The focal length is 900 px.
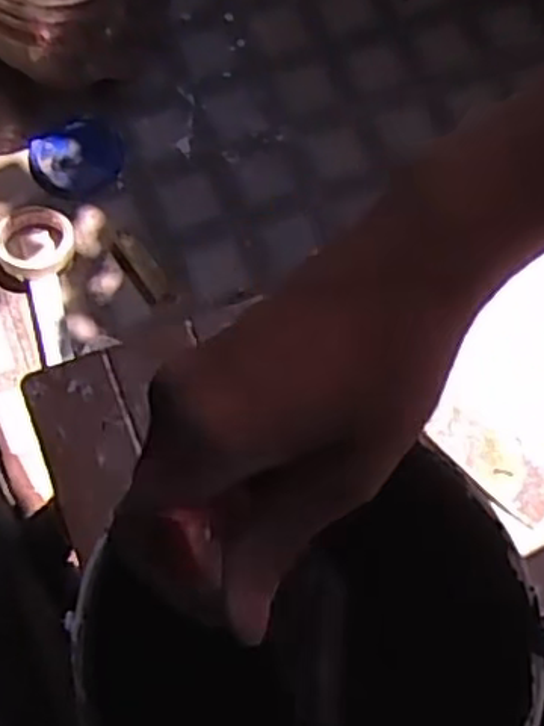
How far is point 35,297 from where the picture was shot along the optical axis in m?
1.052

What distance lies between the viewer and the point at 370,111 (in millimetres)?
1167

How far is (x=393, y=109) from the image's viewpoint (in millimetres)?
1166

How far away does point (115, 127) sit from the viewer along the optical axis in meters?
1.125

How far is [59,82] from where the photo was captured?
3.573ft

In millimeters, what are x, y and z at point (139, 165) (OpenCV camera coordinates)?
(-165, -246, 1121)

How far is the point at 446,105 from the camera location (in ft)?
3.800

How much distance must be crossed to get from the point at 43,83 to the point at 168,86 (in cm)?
15.5

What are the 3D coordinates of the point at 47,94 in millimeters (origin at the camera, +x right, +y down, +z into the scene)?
(-277, -331, 1107)

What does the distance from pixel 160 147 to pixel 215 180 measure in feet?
0.268

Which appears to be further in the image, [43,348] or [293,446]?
[43,348]

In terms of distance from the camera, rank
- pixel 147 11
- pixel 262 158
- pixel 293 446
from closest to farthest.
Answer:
pixel 293 446 < pixel 147 11 < pixel 262 158

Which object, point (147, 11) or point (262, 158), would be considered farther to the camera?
point (262, 158)

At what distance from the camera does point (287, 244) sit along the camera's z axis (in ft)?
3.643

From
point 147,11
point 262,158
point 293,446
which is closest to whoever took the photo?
point 293,446

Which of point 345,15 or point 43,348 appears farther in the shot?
point 345,15

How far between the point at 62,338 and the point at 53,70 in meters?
0.324

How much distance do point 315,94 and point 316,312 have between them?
0.971 metres

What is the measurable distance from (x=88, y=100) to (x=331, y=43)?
13.13 inches

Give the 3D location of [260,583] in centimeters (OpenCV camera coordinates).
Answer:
(-0.3, 6.5, 26.8)

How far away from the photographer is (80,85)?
1097mm

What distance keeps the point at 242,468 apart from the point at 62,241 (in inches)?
33.95

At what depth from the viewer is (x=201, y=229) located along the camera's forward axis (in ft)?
3.599
